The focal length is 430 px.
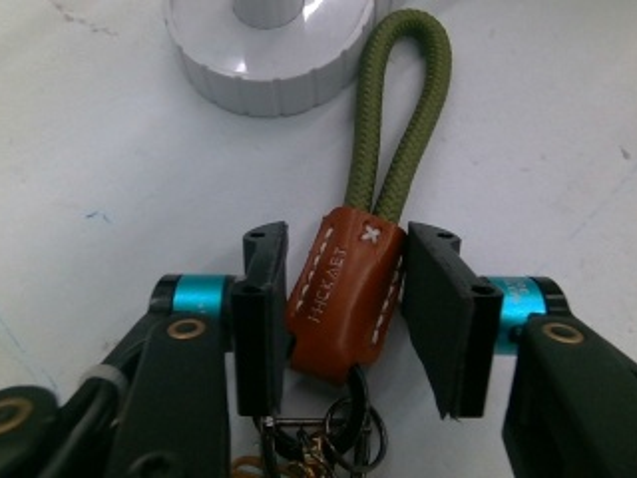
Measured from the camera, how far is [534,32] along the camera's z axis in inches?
5.34

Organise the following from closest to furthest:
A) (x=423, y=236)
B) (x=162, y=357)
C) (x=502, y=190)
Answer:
(x=162, y=357) → (x=423, y=236) → (x=502, y=190)

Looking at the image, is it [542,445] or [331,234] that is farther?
[331,234]

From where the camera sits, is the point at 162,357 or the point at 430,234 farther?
the point at 430,234

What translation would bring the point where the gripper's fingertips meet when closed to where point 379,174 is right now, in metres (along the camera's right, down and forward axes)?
(0.011, -0.026, 0.008)

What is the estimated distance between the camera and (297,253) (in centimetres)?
11.5

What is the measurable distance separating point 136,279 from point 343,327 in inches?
2.23

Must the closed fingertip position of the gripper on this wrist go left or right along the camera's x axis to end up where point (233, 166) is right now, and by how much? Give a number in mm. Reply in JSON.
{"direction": "left", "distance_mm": 30}

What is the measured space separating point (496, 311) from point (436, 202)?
56mm

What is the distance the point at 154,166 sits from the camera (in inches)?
4.79

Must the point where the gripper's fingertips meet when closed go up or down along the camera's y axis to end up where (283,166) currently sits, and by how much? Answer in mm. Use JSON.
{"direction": "up", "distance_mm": 28}

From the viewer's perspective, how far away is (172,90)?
0.128 meters

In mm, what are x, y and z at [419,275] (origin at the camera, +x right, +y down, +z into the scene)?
(20, 7, 89)

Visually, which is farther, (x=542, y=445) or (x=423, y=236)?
(x=423, y=236)

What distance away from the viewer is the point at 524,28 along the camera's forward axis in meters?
0.136

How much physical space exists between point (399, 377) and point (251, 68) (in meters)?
0.088

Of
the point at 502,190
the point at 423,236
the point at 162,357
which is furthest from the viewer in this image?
the point at 502,190

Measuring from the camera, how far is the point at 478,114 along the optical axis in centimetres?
12.7

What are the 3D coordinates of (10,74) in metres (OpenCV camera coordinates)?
(-0.095, -0.051, 0.129)

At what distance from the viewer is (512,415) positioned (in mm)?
70

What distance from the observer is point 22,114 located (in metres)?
0.126

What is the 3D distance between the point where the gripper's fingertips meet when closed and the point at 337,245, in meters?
0.012

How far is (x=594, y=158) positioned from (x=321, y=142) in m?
0.077

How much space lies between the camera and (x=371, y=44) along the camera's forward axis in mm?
125

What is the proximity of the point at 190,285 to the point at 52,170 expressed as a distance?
0.237 feet

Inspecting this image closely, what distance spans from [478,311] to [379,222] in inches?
1.59

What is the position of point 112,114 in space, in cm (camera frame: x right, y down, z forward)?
(-6.1, -3.7, 12.6)
